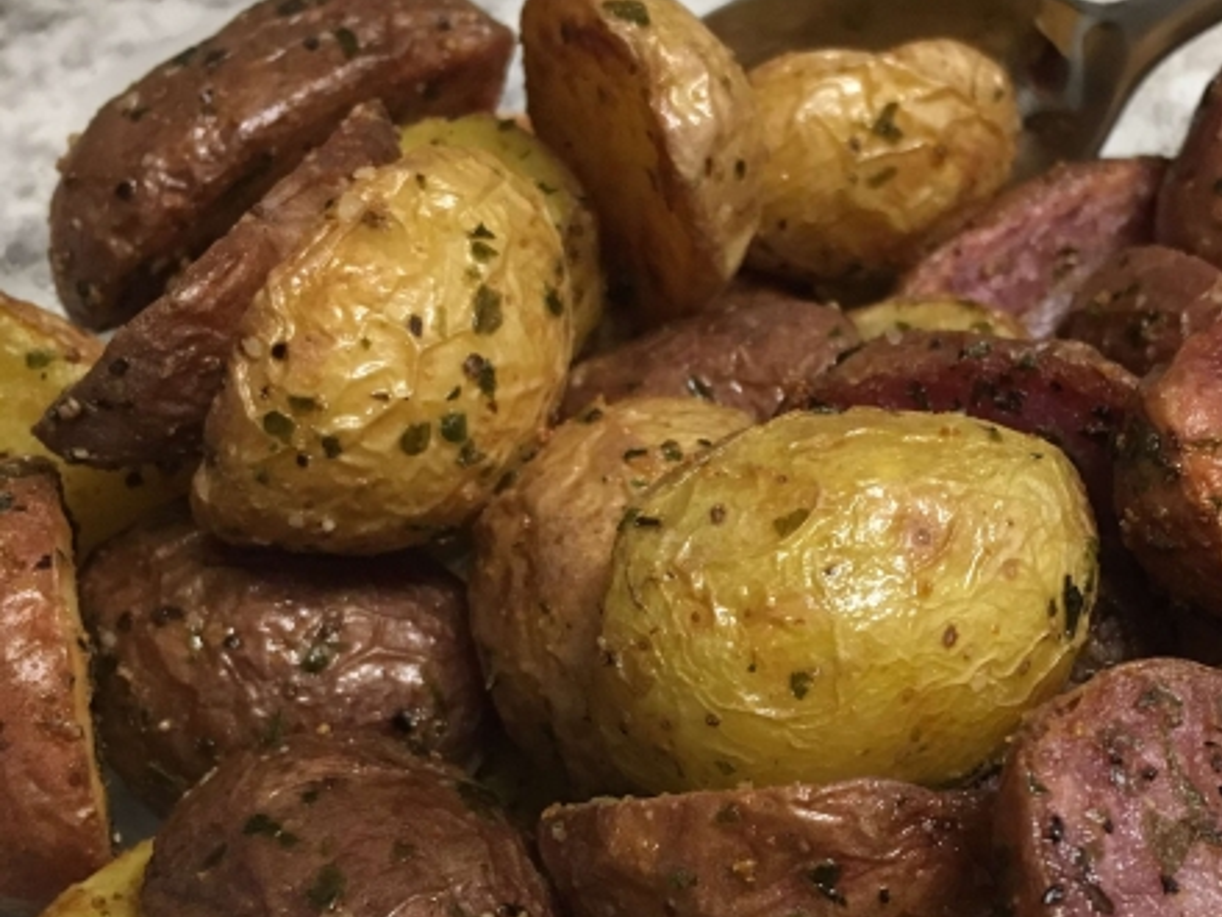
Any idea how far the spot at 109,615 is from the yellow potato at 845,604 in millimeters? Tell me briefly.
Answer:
Close to 82 mm.
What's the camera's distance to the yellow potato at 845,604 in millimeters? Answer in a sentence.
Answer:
It's roughly 239 mm from the lens.
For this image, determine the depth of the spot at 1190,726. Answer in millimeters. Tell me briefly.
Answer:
Roughly 228 mm from the viewpoint.
